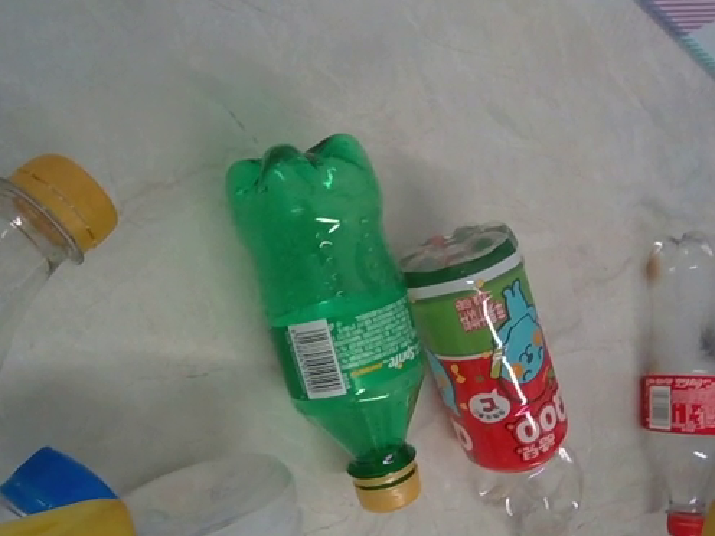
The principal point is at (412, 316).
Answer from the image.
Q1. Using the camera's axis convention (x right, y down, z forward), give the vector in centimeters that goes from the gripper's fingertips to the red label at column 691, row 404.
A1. (21.5, 3.3, 34.3)

